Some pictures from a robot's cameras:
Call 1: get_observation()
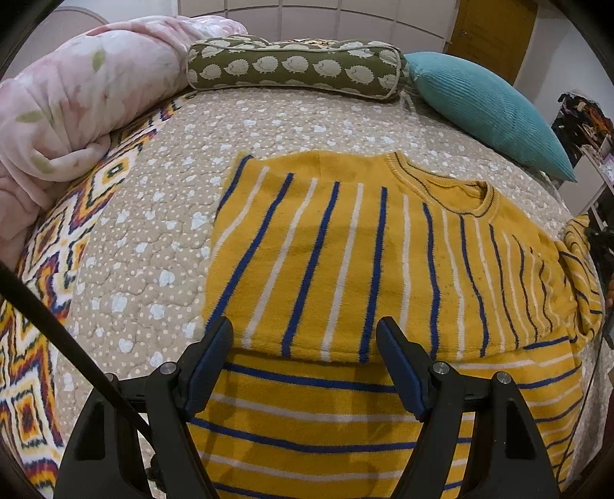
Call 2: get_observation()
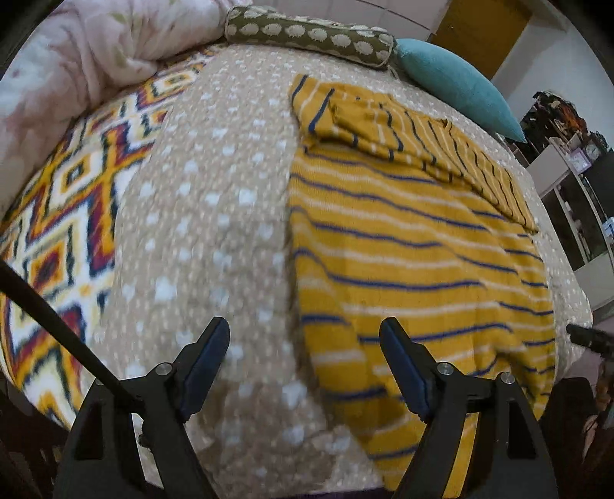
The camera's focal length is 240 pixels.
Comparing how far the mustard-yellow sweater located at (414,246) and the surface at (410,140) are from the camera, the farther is the surface at (410,140).
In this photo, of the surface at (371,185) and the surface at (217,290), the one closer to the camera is the surface at (217,290).
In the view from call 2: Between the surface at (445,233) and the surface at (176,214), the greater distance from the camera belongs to the surface at (445,233).
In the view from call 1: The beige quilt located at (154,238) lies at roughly 17.4 cm from the camera.
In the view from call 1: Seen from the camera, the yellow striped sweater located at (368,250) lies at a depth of 15.7 cm.
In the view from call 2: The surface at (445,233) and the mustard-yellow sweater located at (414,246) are 5.1 cm apart.
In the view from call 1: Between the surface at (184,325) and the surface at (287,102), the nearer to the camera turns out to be the surface at (184,325).
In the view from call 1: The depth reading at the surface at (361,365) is 12.7 cm.
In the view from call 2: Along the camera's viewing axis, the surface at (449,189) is 23.1 cm out.
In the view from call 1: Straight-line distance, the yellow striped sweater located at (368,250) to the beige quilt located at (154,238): 17.5 cm.
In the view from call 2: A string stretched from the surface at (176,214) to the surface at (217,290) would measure 7.1 cm.
